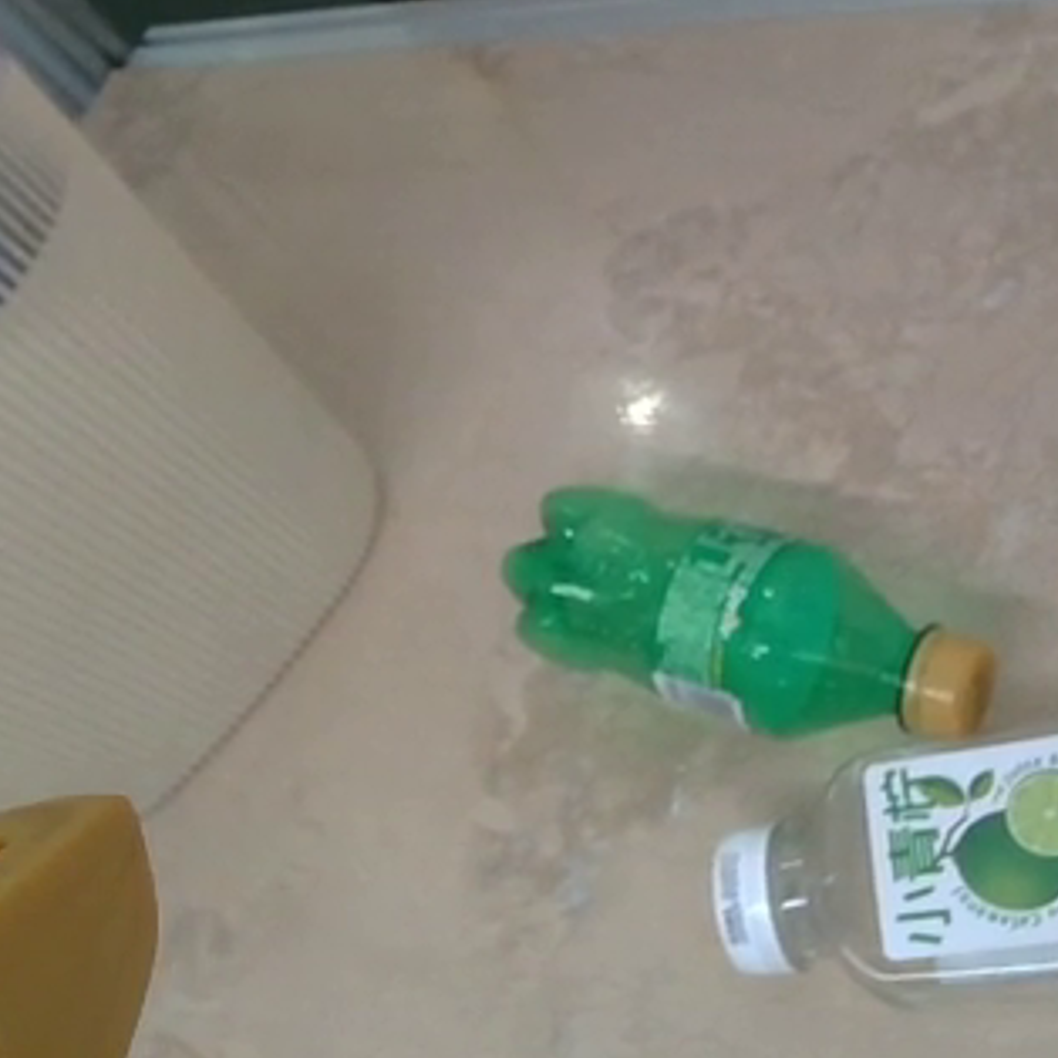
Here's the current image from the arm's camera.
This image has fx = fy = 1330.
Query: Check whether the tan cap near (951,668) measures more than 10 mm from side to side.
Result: Yes
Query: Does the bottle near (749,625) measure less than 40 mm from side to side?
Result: No
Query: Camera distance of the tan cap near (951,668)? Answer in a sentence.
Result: I'd say 373 mm.
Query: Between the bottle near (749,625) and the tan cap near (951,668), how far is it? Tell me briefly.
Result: Best guess: 59 mm.
